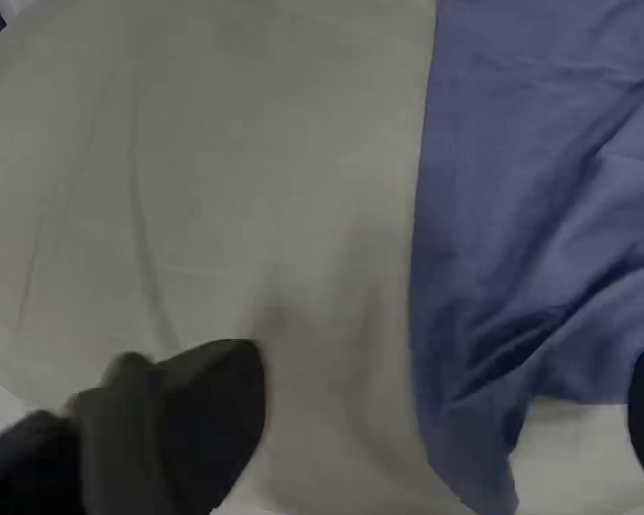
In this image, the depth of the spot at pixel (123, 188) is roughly 231 mm.
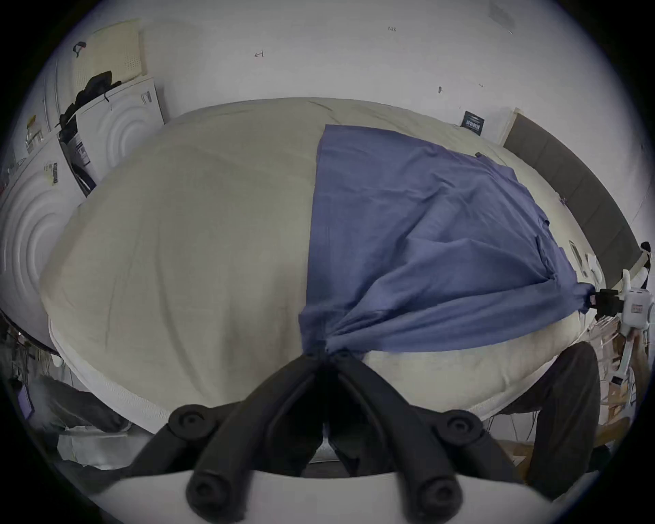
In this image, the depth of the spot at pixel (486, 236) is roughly 217 mm.
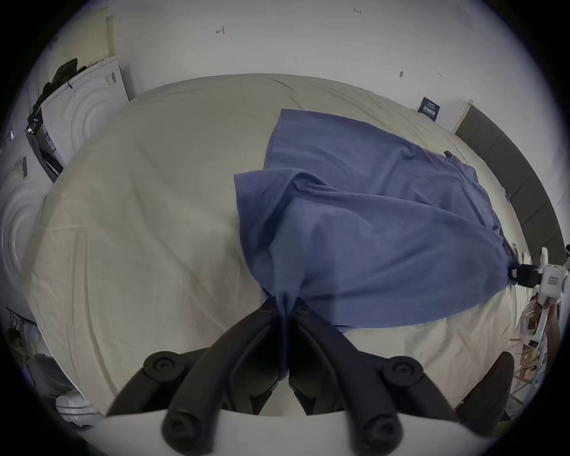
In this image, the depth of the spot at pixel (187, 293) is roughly 114 mm.
